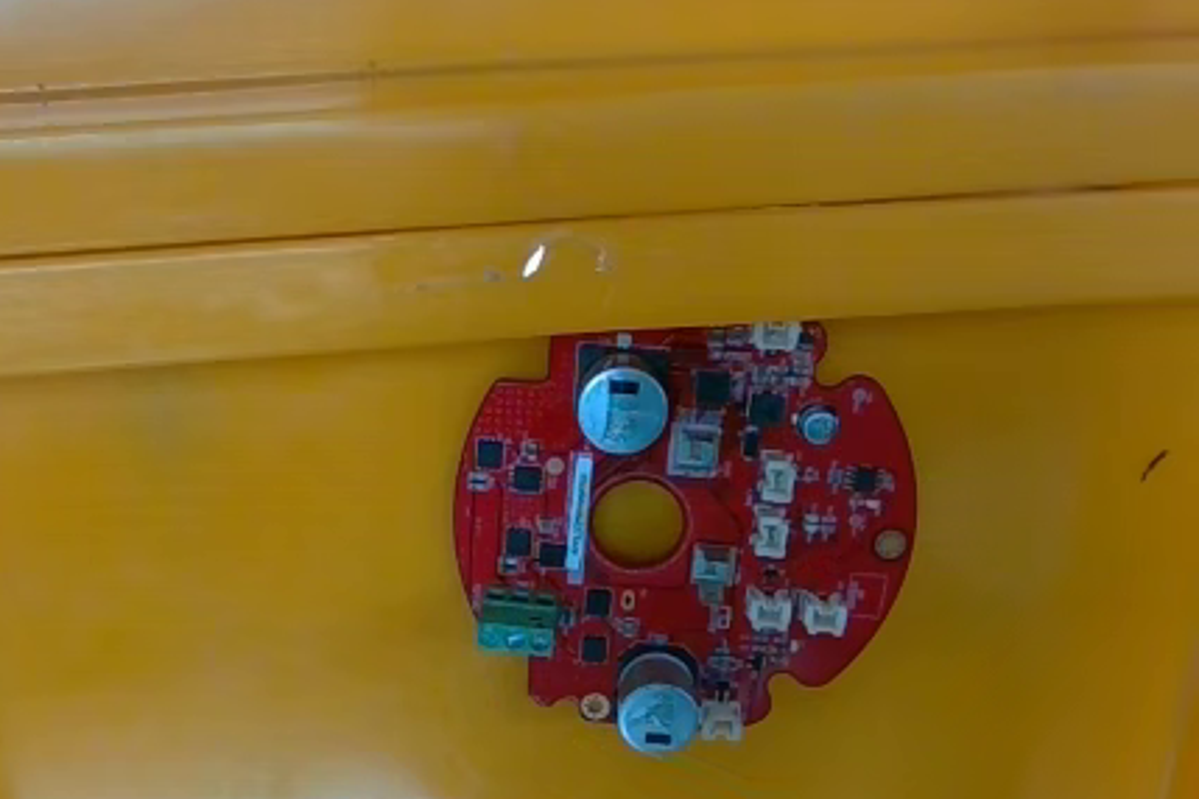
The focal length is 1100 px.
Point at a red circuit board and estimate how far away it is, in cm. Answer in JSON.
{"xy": [842, 546], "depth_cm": 22.3}
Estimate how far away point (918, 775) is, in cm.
25.7
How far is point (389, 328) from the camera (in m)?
0.15
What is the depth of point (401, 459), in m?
0.22
